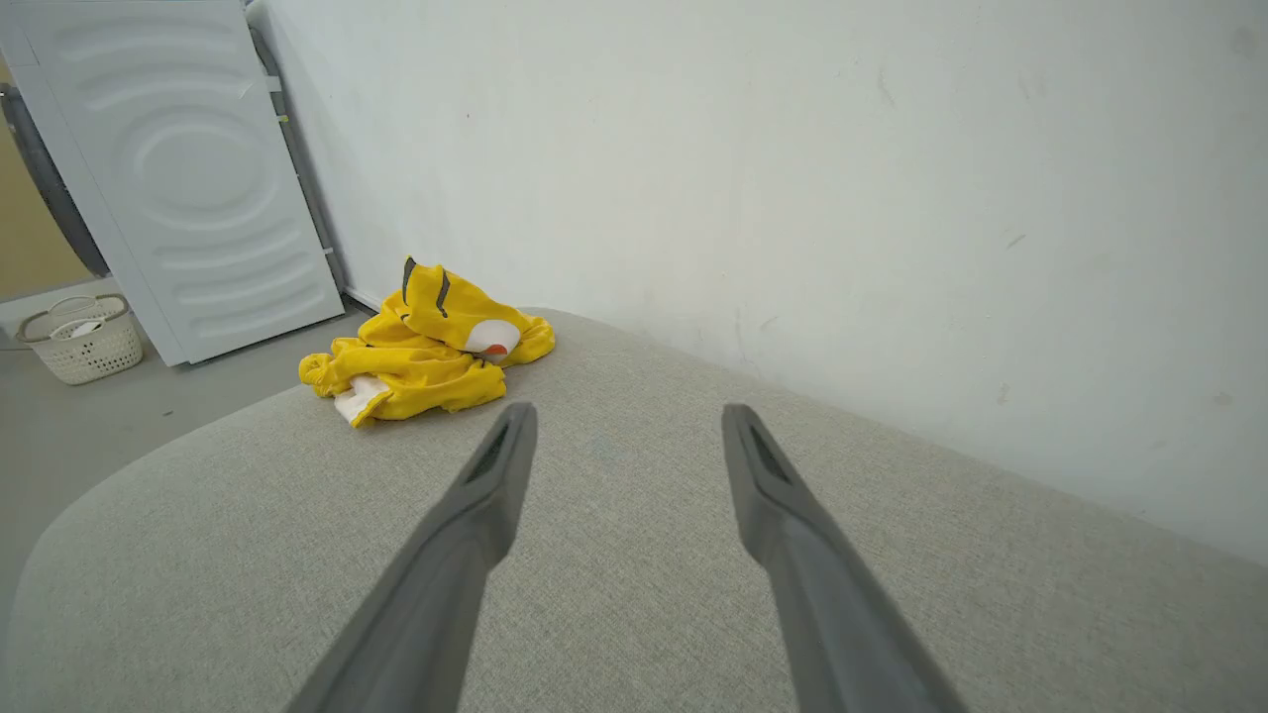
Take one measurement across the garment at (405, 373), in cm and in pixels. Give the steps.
Actual span ≈ 14.2 cm
Endpoints: (352, 425), (488, 296)
Span in the image = sqrt((488 - 352)^2 + (425 - 296)^2) = 187 px
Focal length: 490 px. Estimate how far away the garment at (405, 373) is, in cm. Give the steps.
Distance = focal length * actual span / span in the image = 490 * 14.2 / 187 = 37.2 cm
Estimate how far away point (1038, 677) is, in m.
0.191
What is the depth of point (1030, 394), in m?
0.388
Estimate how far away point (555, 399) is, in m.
0.395
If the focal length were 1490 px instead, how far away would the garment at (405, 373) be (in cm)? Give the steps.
Distance = focal length * actual span / span in the image = 1490 * 14.2 / 187 = 113.1 cm
